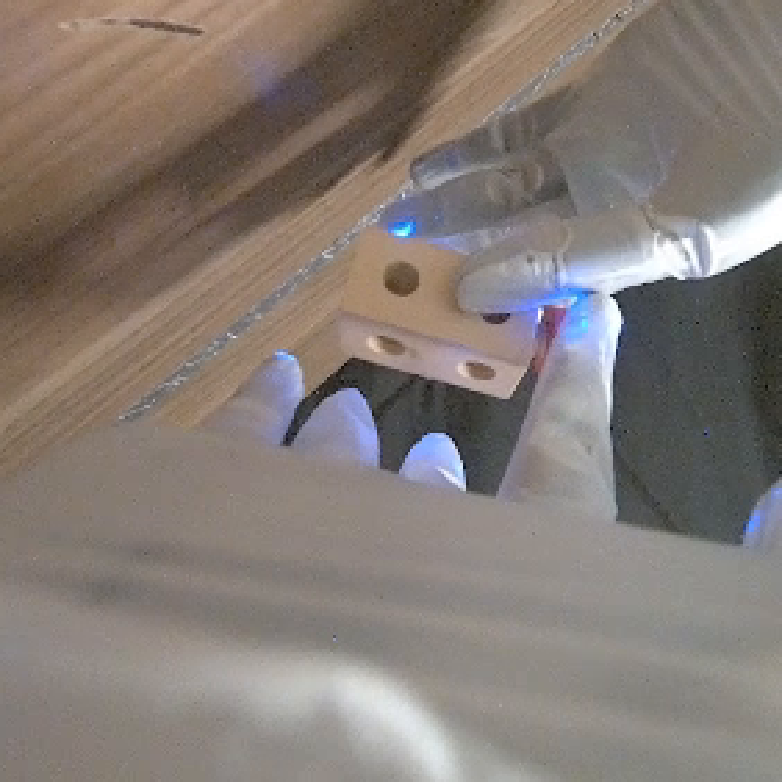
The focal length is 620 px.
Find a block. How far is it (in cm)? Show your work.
Location: (428, 314)
Opposite edges: (425, 379), (460, 256)
Size in pixels = √((460 - 425)² + (379 - 256)²) = 128 px
Real size ≈ 3.9 cm
Distance from the camera = focal length × real size / size in pixels = 620 × 3.9 / 128 = 18.9 cm
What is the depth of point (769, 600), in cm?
6.3
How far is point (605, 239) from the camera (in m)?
0.177
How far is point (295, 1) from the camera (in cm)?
17.8
